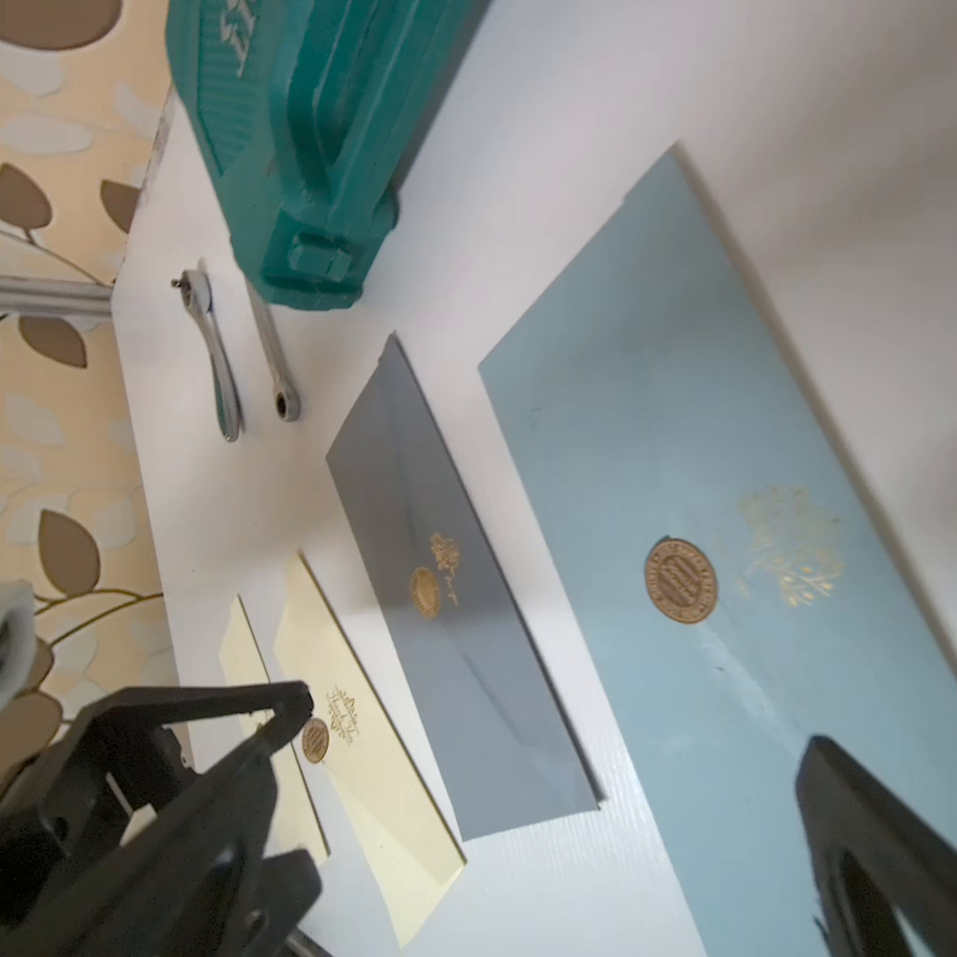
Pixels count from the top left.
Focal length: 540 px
Q1. Please identify whether the grey envelope or the round bronze seal near (678, 569) is farther from the gripper's fingertips.
A1. the grey envelope

Q2. Hey, can you tell me whether the gold seal near (423, 583) is to the left of the gripper?
A2. yep

Q3. To reach where the round bronze seal near (678, 569) sits, must the gold seal near (423, 583) move closer to the camera or farther from the camera?
A3. closer

Q4. Starting from the grey envelope, which way in the image do you go to reach the gold seal near (423, 583): up or down?
A4. up

